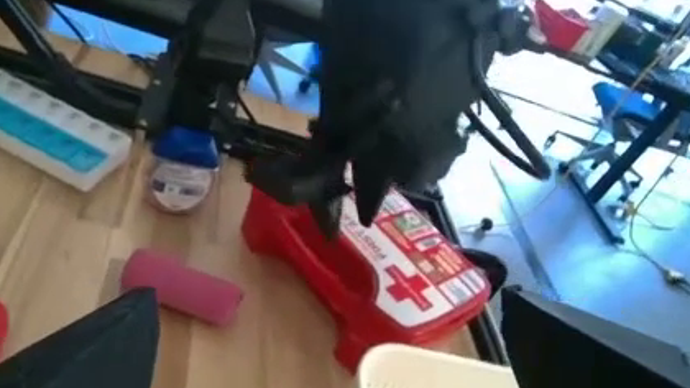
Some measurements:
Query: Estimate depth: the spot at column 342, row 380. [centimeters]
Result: Approximately 49.5 centimeters
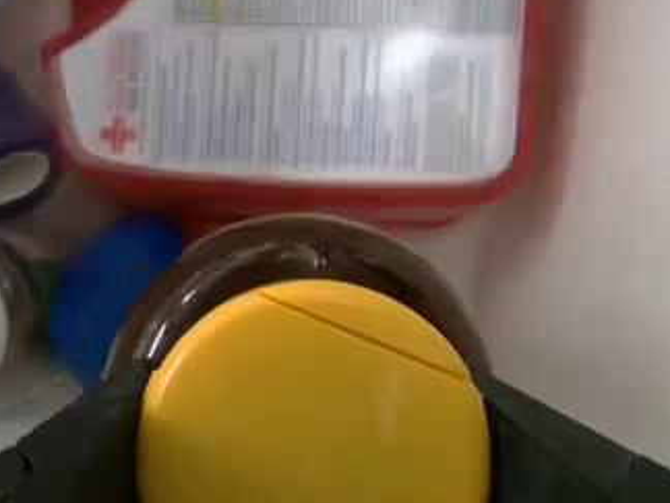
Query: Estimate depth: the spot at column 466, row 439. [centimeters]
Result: Approximately 9.0 centimeters
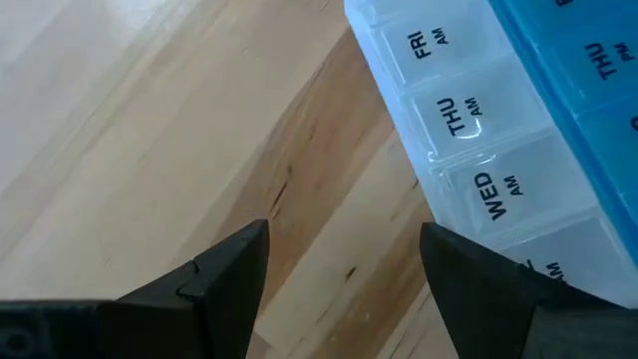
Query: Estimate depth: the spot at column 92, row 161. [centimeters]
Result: Approximately 15.6 centimeters
